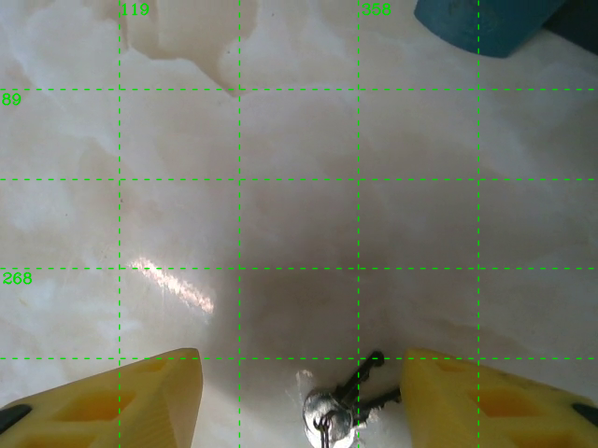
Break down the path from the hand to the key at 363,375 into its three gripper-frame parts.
Right by 1.7 cm, then down by 0.7 cm, then forward by 0.4 cm
